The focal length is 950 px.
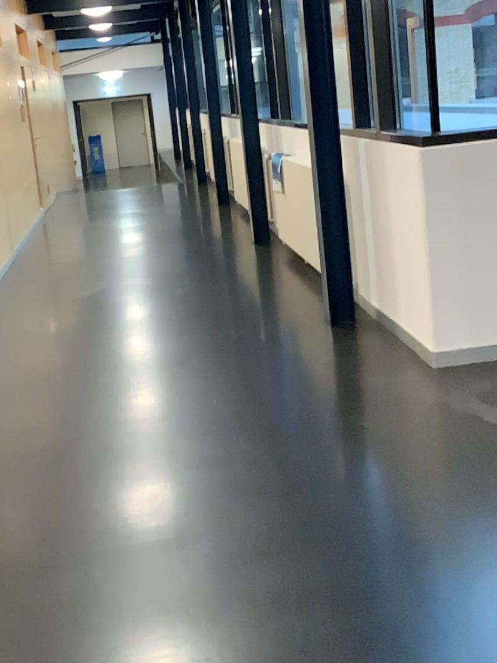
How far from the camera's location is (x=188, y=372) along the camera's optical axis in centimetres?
497

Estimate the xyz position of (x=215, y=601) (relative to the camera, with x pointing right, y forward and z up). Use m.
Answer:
(-0.09, 2.79, -0.76)

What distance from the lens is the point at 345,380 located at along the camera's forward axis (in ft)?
15.1

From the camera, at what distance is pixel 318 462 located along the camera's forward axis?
3694 mm

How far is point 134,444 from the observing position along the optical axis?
13.3 feet

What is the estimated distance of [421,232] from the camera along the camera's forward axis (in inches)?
180

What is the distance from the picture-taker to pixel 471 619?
8.40ft

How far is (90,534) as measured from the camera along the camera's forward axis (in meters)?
3.28

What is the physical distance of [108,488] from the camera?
11.9 feet

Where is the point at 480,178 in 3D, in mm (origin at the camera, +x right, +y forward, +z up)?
(1076, 4368, 704)

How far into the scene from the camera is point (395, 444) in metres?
3.79

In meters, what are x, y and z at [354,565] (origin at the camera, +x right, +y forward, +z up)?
(0.31, 2.91, -0.69)
